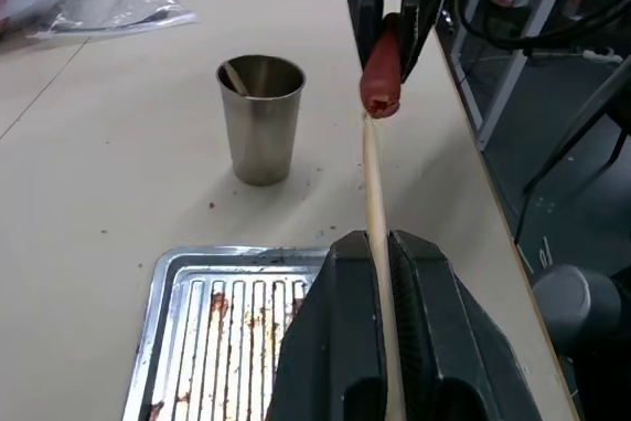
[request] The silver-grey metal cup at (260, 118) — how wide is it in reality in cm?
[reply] 5.1 cm.
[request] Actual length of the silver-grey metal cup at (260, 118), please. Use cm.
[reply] 9.1 cm.
